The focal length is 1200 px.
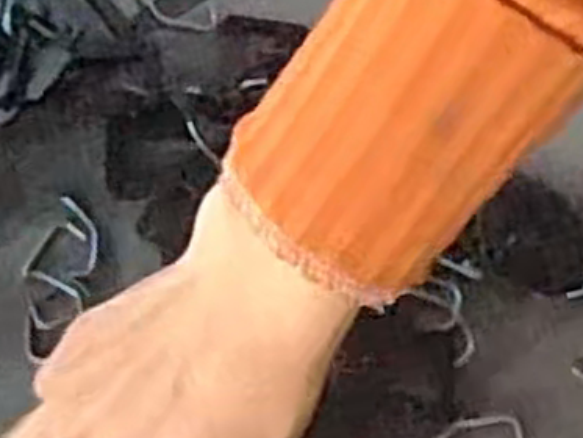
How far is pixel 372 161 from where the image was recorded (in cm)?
28.8

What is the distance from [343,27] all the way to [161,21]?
189 mm

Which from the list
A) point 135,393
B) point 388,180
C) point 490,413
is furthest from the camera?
point 490,413

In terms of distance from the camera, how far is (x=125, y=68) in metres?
0.454

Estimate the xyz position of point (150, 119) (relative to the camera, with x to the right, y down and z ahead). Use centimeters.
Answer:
(-5.2, -3.7, 44.5)

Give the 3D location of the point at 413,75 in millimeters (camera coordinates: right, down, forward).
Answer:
(28, -33, 281)

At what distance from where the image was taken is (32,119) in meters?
0.437

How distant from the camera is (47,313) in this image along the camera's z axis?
42.5cm

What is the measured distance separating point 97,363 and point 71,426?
0.019 meters

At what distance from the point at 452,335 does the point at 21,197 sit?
0.163 m

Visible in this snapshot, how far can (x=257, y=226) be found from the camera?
303 mm

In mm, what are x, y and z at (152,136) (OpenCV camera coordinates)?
(-52, -31, 445)

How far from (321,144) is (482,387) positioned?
0.544ft

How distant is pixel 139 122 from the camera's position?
444 mm

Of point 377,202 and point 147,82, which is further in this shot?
point 147,82

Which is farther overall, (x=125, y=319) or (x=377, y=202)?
(x=125, y=319)

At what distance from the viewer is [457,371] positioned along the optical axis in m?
0.428

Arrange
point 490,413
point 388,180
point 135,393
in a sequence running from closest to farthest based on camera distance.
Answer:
point 388,180 < point 135,393 < point 490,413

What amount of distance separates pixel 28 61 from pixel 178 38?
62mm

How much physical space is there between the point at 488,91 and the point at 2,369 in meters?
0.215

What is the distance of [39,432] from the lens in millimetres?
355

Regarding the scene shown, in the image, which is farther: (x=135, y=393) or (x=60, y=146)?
(x=60, y=146)

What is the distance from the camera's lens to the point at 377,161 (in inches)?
11.32
